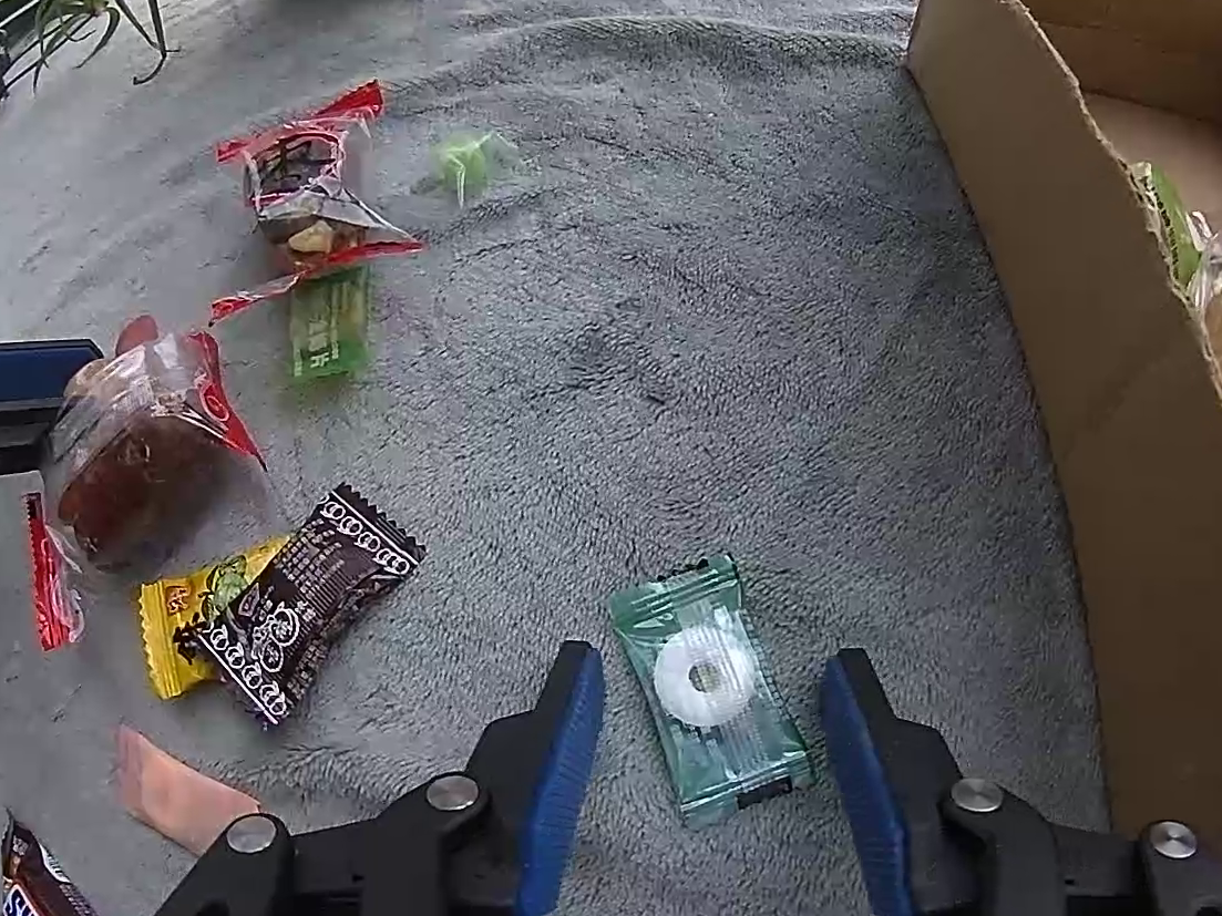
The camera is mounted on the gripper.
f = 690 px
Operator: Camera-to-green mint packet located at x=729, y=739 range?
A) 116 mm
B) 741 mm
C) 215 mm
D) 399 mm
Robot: A
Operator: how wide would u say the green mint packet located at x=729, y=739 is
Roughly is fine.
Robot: 23 mm
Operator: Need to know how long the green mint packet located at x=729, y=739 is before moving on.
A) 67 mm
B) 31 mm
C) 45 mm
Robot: C
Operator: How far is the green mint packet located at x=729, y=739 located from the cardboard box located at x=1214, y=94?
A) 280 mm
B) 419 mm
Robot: A
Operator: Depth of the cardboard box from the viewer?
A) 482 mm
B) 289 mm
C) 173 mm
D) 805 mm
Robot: C
